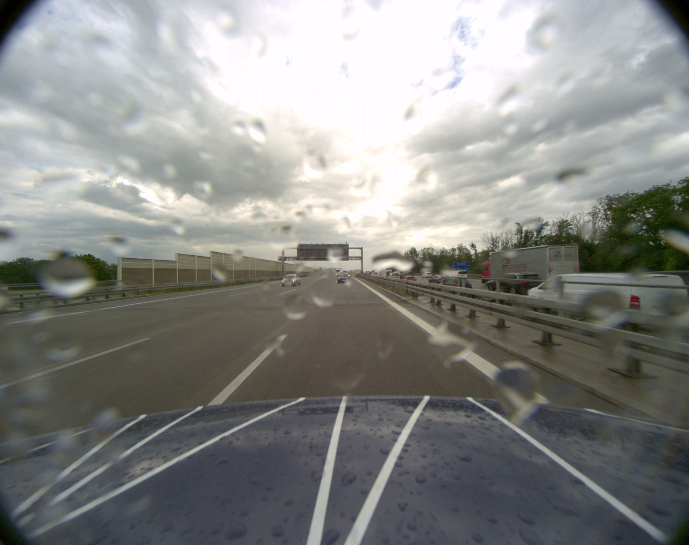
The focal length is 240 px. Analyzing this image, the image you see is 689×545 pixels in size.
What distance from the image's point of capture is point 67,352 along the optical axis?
5635mm

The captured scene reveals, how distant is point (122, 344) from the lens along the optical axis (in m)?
6.19

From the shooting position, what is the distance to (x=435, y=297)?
9316 mm

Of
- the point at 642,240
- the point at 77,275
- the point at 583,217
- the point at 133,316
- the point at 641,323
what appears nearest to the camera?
the point at 641,323

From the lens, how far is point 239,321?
28.9 ft

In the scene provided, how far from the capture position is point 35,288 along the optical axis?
14.7m

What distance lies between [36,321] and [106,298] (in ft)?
30.8

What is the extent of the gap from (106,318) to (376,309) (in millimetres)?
11538

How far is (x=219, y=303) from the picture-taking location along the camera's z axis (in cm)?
1460

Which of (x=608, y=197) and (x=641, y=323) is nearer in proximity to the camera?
(x=641, y=323)

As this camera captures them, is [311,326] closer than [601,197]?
Yes

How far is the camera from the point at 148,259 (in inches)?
1062

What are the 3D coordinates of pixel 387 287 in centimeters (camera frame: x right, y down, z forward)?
(365, 105, 2107)

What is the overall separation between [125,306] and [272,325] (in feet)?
41.4

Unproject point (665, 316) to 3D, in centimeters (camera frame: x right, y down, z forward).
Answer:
(1026, 131, 777)

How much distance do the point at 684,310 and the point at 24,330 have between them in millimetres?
21818

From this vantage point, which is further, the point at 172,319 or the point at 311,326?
the point at 172,319

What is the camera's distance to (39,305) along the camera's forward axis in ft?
46.3

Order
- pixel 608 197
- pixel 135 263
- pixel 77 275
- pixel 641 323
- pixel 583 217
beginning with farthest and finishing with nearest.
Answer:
pixel 583 217
pixel 608 197
pixel 77 275
pixel 135 263
pixel 641 323

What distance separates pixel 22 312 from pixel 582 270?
121 ft

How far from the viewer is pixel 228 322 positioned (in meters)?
8.65

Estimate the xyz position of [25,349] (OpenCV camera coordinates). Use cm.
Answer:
(-786, 183, 594)

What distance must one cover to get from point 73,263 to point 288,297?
59179mm
